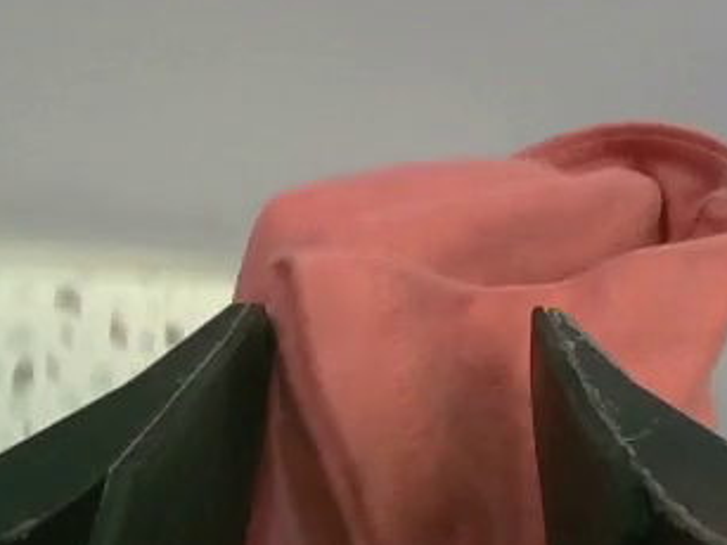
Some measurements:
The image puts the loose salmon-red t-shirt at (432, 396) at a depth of 15 cm.
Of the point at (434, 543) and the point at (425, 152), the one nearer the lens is the point at (434, 543).
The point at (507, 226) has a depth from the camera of 16 cm.
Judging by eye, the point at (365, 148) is 71 cm from the camera.
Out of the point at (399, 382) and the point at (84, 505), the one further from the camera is the point at (399, 382).
